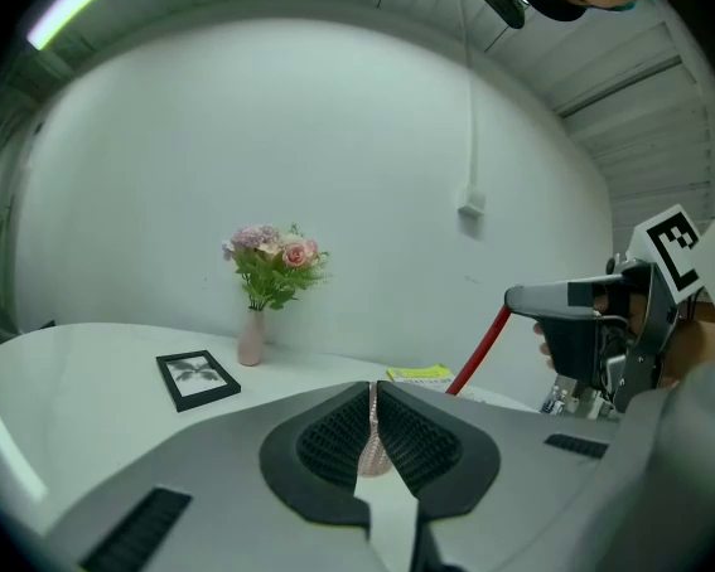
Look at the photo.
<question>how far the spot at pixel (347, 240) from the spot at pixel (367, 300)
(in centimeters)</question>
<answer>approximately 19.1 cm</answer>
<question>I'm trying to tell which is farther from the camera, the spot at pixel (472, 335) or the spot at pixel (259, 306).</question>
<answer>the spot at pixel (472, 335)</answer>
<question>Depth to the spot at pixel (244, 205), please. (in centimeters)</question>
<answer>approximately 50.8 cm</answer>
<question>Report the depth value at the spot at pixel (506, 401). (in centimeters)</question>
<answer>approximately 39.2 cm</answer>
